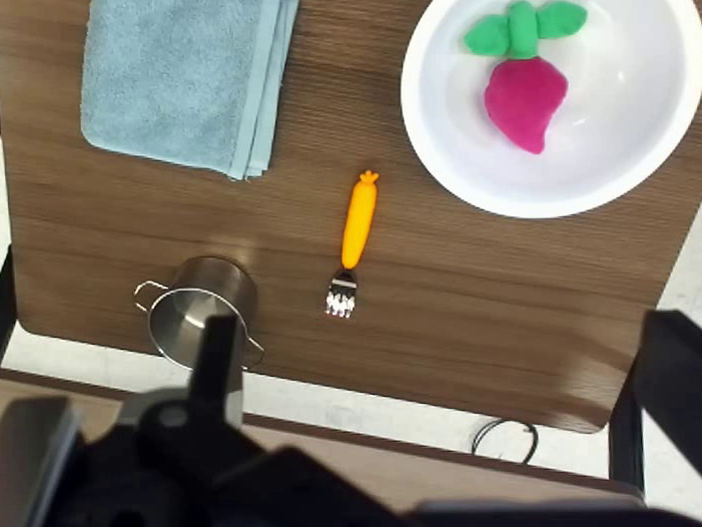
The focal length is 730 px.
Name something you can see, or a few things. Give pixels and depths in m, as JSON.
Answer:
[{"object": "orange handle", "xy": [360, 220], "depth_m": 0.658}, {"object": "white bowl", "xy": [638, 126], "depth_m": 0.557}]

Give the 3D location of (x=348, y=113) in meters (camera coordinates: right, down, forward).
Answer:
(-0.002, -0.128, 0.625)

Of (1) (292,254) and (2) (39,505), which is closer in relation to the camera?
(2) (39,505)

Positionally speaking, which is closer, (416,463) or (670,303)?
(416,463)

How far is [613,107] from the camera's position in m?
0.57

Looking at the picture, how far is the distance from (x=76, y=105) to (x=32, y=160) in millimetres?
76

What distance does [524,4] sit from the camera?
55.4 centimetres

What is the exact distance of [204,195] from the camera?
0.68 metres

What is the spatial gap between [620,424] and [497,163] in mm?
331

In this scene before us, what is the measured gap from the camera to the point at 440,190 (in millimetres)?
655

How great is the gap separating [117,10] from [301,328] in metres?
0.34

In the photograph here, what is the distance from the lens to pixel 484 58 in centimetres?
57.8

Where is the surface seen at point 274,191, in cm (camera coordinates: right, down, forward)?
(-7.0, -6.5, 66.8)

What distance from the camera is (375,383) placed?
0.78 metres

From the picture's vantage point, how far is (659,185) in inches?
24.89

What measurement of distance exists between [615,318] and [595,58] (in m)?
0.26

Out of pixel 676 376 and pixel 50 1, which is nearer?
pixel 676 376

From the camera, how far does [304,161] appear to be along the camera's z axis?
650 mm
